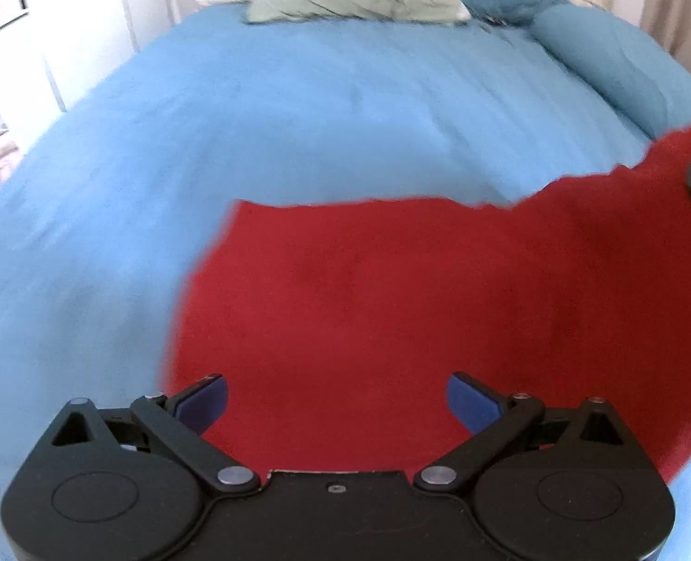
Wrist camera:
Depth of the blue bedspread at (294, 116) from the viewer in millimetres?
376
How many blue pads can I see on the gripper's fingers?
There are two blue pads on the gripper's fingers.
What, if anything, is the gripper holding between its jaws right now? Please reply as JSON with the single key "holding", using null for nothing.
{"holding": null}
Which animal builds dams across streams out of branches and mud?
The beaver
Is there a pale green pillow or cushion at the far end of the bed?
Yes, there is.
